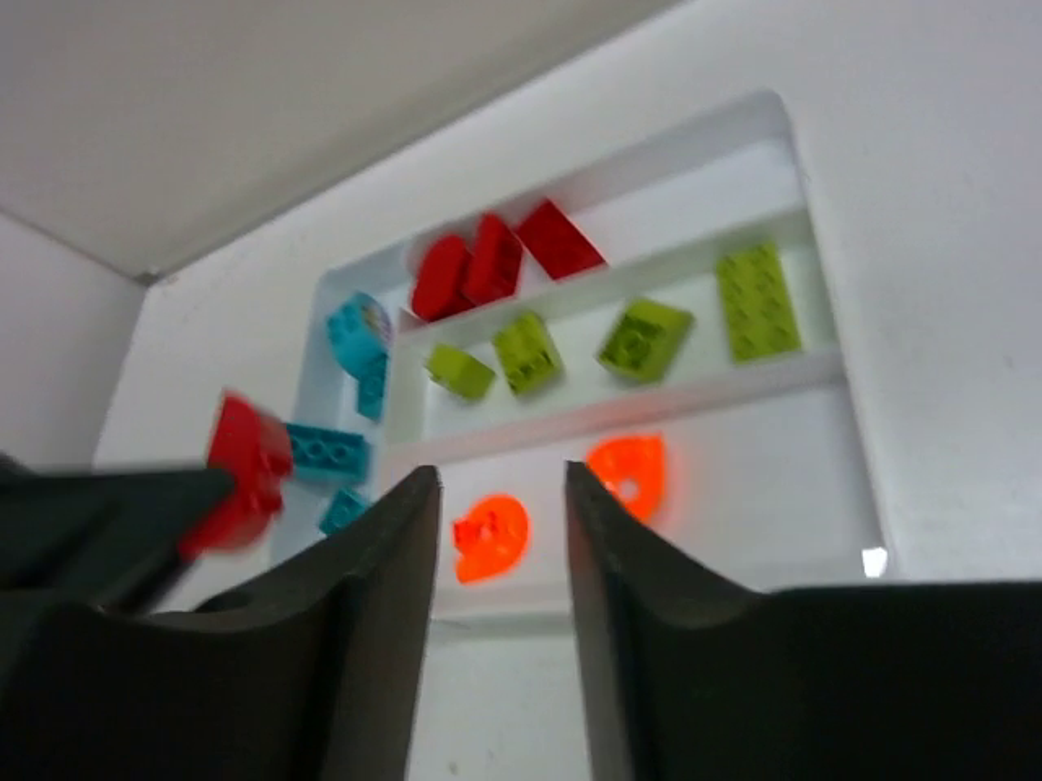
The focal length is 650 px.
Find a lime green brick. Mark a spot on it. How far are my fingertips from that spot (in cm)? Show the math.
Where the fingertips would meet: at (501, 478), depth: about 14.9 cm
Lime green brick: at (754, 293), depth: about 31.6 cm
Ahead = object depth - fingertip depth = 31.6 - 14.9 = 16.7 cm
Right of the fingertips: about 11.9 cm
Down from the fingertips: about -6.9 cm
Straight-line distance = sqrt(ahead^2 + right^2 + down^2) = sqrt(16.7^2 + 11.9^2 + (-6.9)^2) = 21.6 cm
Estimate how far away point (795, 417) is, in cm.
30.2
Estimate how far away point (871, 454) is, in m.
0.274
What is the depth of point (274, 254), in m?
0.651
